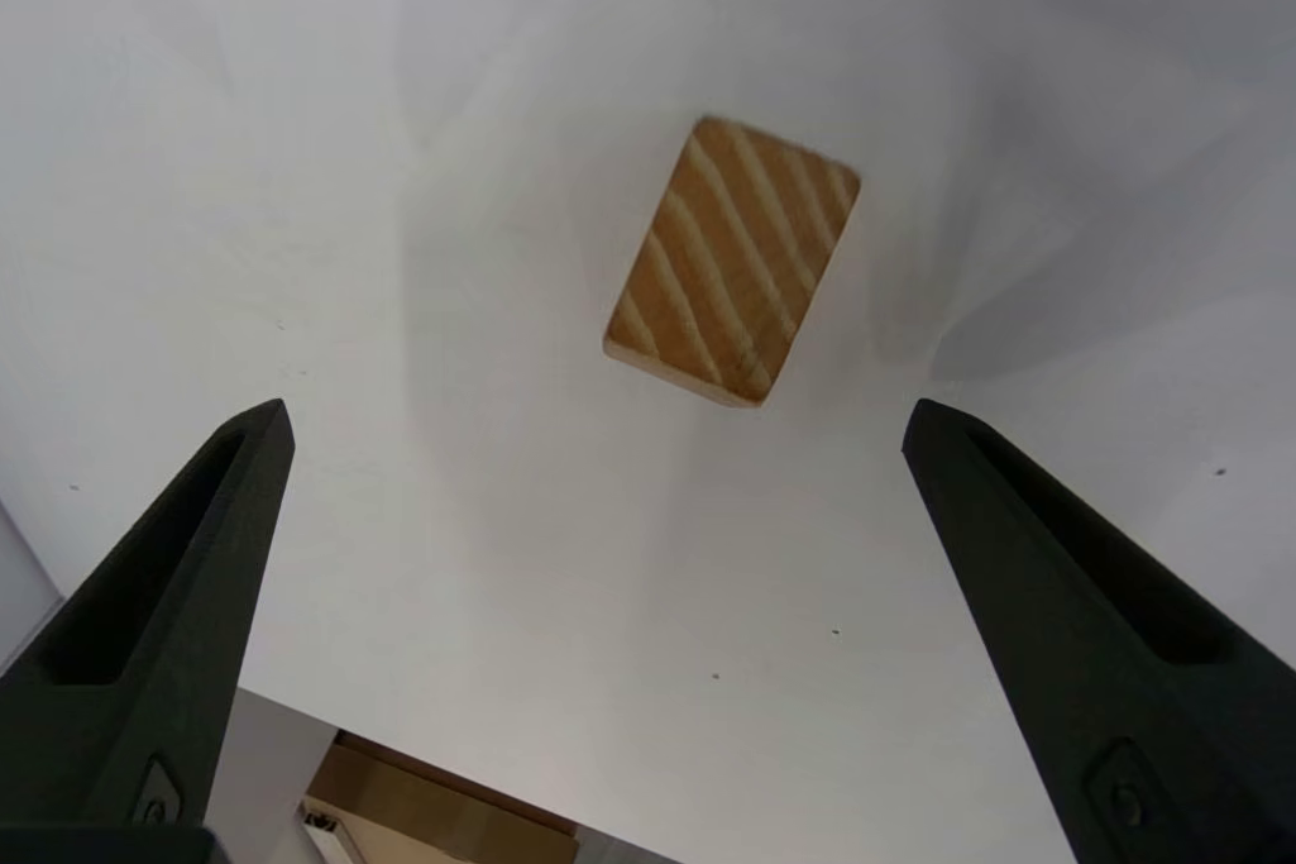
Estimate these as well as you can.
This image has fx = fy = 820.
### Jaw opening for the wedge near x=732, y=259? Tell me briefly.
Looks like 2.5 cm.

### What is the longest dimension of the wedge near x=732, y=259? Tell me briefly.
I'd say 3.7 cm.

